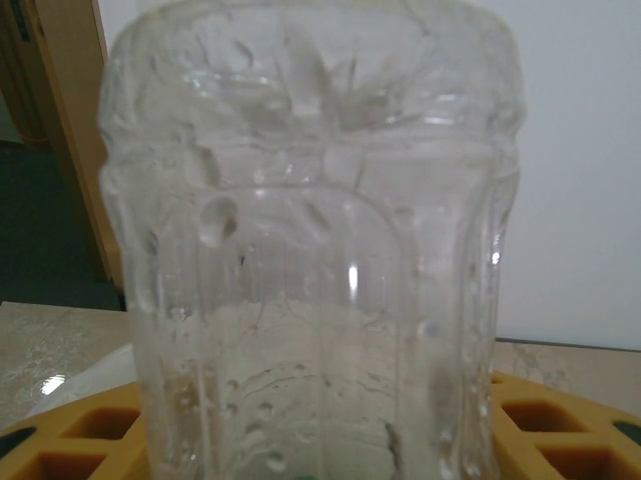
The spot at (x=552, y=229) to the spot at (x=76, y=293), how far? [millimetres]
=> roughly 1550 millimetres
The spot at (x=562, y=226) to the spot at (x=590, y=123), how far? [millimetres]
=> roughly 138 millimetres
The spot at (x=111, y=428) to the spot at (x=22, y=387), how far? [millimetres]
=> roughly 514 millimetres
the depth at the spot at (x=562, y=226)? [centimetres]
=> 47.9 centimetres, roughly.
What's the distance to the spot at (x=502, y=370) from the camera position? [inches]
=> 23.0 inches.
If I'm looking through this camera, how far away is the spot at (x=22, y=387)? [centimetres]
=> Roughly 45.7 centimetres from the viewpoint.
